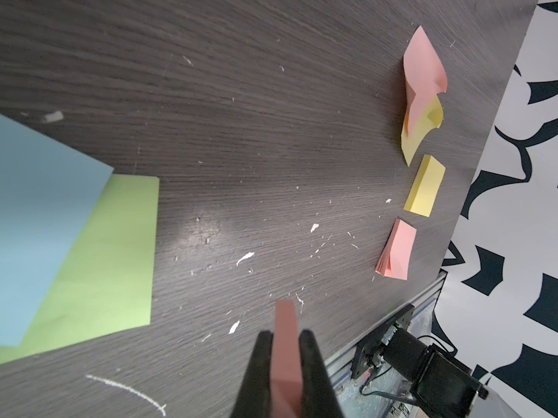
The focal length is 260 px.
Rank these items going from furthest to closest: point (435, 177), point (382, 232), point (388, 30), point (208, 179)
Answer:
point (435, 177)
point (382, 232)
point (388, 30)
point (208, 179)

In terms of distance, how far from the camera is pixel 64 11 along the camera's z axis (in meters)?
0.094

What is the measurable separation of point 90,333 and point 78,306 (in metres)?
0.016

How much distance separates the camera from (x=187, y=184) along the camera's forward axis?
147 mm

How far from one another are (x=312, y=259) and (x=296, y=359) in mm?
181

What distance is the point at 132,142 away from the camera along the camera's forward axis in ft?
0.402

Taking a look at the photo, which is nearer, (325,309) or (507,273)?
(325,309)

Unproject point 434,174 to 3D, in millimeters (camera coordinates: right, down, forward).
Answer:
(232, -49, 386)

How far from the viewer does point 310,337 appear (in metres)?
0.090

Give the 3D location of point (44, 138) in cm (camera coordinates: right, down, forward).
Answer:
(-8.6, -2.4, 9.6)

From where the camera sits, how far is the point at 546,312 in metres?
0.556

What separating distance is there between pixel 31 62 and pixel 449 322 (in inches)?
34.77

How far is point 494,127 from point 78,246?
785mm

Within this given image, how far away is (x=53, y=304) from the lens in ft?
0.378

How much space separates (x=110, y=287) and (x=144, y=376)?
7.9 cm

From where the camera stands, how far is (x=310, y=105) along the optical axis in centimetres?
18.8

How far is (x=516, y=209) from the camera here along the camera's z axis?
0.579 meters

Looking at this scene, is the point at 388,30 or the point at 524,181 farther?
the point at 524,181

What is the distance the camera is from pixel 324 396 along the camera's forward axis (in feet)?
0.218

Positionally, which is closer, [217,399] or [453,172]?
[217,399]

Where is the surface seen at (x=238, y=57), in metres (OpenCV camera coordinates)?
(-0.022, -0.077, 0.139)

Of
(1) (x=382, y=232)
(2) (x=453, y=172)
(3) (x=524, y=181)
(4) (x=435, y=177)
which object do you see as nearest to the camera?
(1) (x=382, y=232)

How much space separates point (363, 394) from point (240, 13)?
0.606 meters
